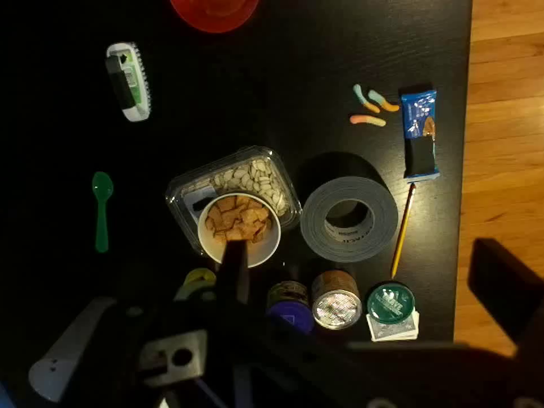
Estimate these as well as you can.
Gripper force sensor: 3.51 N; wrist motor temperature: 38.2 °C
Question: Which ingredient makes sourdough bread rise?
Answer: A sourdough starter

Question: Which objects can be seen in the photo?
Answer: Spoon, brush, bowl of cereal, plastic container, tape roll, pencil, candy, wrapped snack, jars

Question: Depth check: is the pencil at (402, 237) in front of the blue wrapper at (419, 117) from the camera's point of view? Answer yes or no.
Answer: no

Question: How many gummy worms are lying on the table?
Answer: There are three gummy worms on the table.

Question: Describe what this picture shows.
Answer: A dark table seen from above holds snacks, a roll of tape, jars and a few small household items, with parts of a gripper in the foreground.

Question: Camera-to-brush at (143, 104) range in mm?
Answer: 597mm

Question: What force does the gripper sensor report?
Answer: The gripper force sensor reports 3.51 N.

